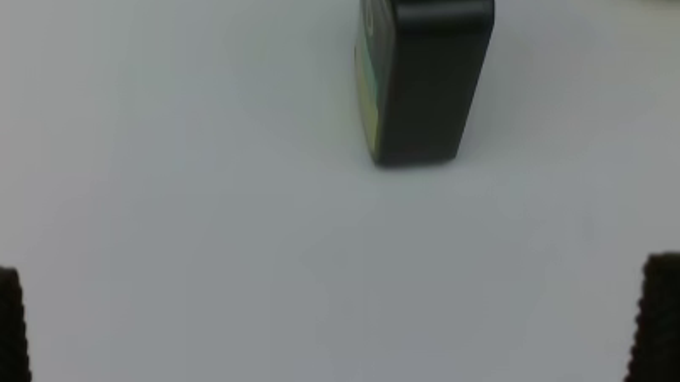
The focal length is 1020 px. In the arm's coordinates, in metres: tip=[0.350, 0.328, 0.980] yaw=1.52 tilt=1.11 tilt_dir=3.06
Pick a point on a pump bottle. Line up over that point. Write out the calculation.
Pump bottle: pixel (424, 19)
Spot straight below the gripper: below the image
Error right in the image ≈ 0.046 m
Error up in the image ≈ 0.165 m
Image right, in the arm's axes = (cos(yaw), sin(yaw)) = (cos(1.52), sin(1.52)) = (0.051, 0.999)
Image up, in the arm's axes = (-sin(yaw), cos(yaw)) = (-0.999, 0.051)
Move = error right × image right + error up × image up = 0.046 × (0.051, 0.999) + 0.165 × (-0.999, 0.051) = (-0.162, 0.054) m
Target = tip + move = (0.350, 0.328) + (-0.162, 0.054) = (0.188, 0.382) m
Length of the move = √((-0.162)² + 0.054²) = 0.171 m
Lined up already (within 0.02 m)? 0.171 ≥ 0.02, so no
